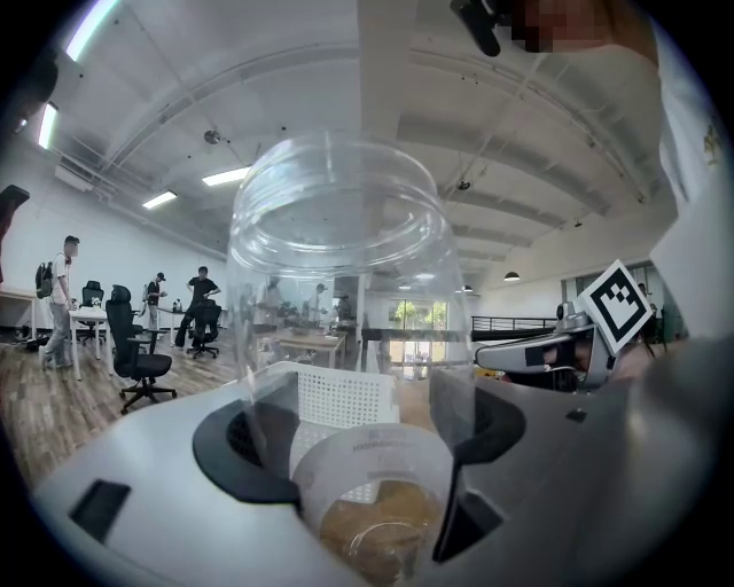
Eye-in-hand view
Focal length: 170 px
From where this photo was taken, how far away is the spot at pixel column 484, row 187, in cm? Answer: 292.4 cm
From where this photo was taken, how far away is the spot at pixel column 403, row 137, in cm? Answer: 193.1 cm
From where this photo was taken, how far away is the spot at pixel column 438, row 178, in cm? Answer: 289.8 cm
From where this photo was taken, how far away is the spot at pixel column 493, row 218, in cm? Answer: 385.1 cm
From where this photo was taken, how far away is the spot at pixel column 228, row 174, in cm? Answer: 168.3 cm
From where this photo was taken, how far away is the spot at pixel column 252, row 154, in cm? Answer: 215.6 cm
